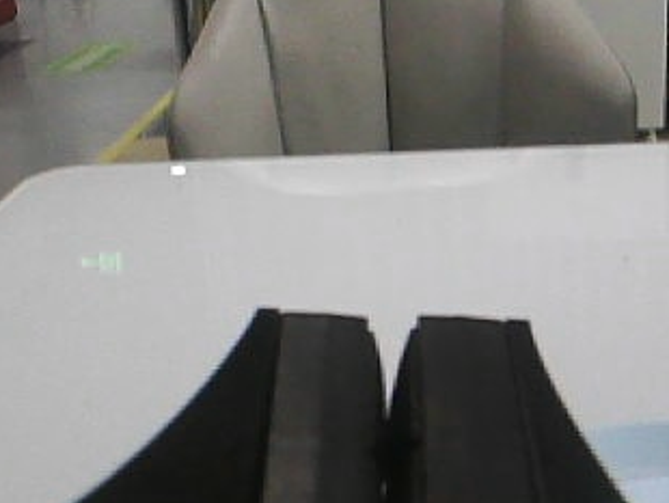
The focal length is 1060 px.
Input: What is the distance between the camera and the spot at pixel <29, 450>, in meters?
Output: Roughly 0.522 meters.
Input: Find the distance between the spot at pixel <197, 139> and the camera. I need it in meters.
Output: Roughly 1.071 meters.
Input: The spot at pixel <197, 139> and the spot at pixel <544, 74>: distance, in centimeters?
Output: Roughly 37.3 centimeters.
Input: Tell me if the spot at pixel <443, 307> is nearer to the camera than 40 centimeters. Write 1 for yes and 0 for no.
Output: 0
